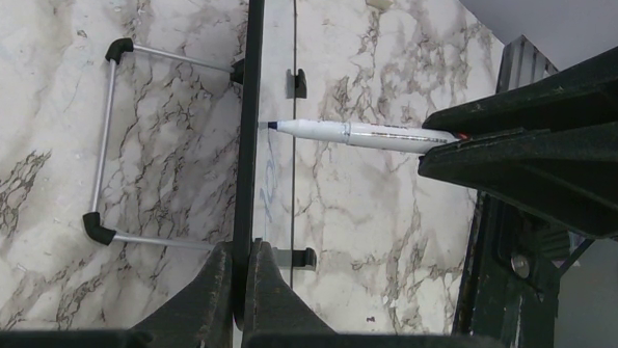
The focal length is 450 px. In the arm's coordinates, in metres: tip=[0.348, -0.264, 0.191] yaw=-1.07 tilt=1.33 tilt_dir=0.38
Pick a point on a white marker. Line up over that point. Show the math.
White marker: at (412, 140)
Spot straight below the gripper: (131, 325)
Gap right in the image ≈ 0.063 m
Gap up in the image ≈ 0.049 m
Image right, in the arm's axes = (cos(yaw), sin(yaw)) = (cos(-1.07), sin(-1.07)) = (0.480, -0.877)
Image up, in the arm's axes = (-sin(yaw), cos(yaw)) = (0.877, 0.480)
Move = gap right × image right + gap up × image up = 0.063 × (0.480, -0.877) + 0.049 × (0.877, 0.480) = (0.073, -0.032) m
Target = tip + move = (0.348, -0.264) + (0.073, -0.032) = (0.421, -0.296) m
Distance to move = √(0.073² + (-0.032)²) = 0.080 m
Already lined up (within 0.02 m)? 0.080 ≥ 0.02, so no
